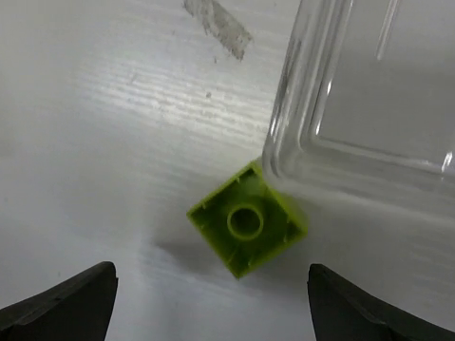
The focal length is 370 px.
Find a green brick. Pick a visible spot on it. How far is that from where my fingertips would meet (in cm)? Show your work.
Where the fingertips would meet: pixel (210, 272), depth ≈ 14.9 cm
Green brick: pixel (249, 222), depth ≈ 13.6 cm
Forward = object depth - fingertip depth = 13.6 - 14.9 = -1.3 cm
Right of the fingertips ≈ 1.5 cm
Down from the fingertips ≈ -2.0 cm
Total distance = √(forward² + right² + down²) = √((-1.3)² + 1.5² + (-2.0)²) = 2.8 cm
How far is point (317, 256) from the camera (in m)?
0.153
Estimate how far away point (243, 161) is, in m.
0.150
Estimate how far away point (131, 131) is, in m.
0.158
